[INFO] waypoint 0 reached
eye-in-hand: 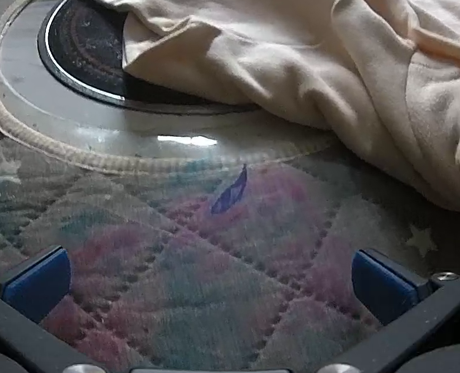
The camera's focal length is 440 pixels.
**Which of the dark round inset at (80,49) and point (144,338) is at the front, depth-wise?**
point (144,338)

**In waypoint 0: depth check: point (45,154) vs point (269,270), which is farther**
point (45,154)

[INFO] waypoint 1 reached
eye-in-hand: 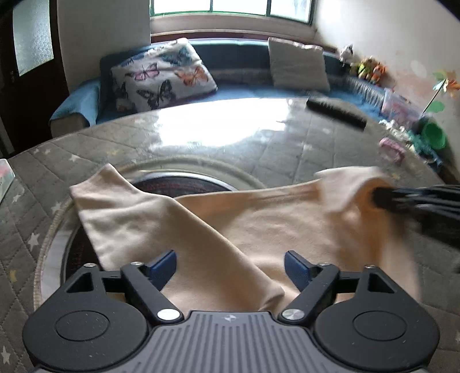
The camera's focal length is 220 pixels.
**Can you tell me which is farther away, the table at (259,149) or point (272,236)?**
the table at (259,149)

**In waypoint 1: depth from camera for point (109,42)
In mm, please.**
1086 millimetres

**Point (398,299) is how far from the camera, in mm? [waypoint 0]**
109 millimetres

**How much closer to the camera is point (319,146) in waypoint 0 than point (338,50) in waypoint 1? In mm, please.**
1586 millimetres

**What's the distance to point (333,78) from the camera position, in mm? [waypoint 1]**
1730 millimetres

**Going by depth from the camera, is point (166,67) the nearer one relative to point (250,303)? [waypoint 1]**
no

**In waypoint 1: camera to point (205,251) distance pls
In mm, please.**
177 millimetres

